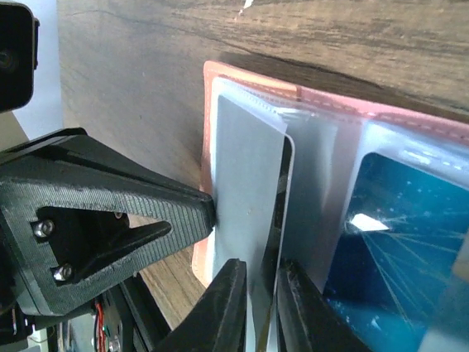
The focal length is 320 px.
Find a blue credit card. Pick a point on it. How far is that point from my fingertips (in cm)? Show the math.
Where the fingertips would meet: pixel (261, 278), depth ≈ 9.5 cm
Blue credit card: pixel (408, 219), depth ≈ 6.4 cm
Ahead = object depth - fingertip depth = 6.4 - 9.5 = -3.1 cm
Right of the fingertips ≈ 2.9 cm
Down from the fingertips ≈ -2.3 cm
Distance = sqrt(ahead^2 + right^2 + down^2) = sqrt((-3.1)^2 + 2.9^2 + (-2.3)^2) = 4.8 cm
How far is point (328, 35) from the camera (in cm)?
8.8
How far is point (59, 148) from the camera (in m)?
0.139
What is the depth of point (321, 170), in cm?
8.2
